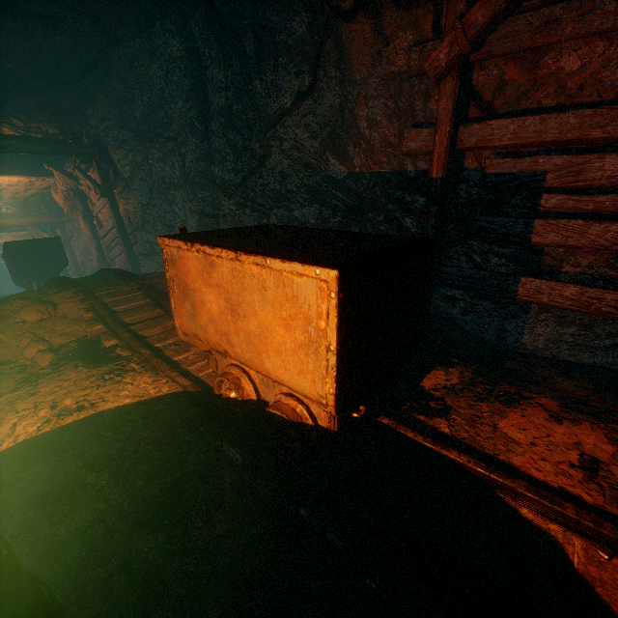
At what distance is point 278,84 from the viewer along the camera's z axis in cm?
450

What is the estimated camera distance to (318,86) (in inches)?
165

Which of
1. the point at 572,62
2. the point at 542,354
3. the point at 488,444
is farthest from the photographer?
the point at 542,354

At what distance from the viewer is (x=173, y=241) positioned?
195cm

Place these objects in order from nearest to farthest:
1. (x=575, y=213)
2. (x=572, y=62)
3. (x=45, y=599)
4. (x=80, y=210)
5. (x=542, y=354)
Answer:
(x=45, y=599) < (x=572, y=62) < (x=575, y=213) < (x=542, y=354) < (x=80, y=210)

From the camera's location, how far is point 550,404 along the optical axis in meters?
2.59

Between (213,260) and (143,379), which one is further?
(143,379)

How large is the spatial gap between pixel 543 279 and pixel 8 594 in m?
3.61

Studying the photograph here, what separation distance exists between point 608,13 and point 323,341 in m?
3.08

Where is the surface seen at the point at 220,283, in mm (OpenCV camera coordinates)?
(-500, -145, 1748)

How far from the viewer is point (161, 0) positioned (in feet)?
15.8

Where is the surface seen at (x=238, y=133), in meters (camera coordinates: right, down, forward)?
(-1.20, -3.00, 5.30)

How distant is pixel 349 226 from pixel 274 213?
4.71 feet

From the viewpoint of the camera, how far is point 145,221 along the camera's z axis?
344 inches

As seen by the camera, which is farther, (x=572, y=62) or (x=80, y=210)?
(x=80, y=210)

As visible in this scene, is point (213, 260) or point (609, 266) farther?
point (609, 266)

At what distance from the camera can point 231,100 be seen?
5113mm

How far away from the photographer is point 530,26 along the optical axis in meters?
2.41

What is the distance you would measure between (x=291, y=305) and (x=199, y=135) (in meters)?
6.02

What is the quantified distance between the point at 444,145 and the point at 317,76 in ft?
7.79

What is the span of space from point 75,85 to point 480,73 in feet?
26.9

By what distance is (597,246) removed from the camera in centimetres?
252

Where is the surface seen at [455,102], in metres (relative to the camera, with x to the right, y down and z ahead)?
(1.29, -1.81, 2.72)
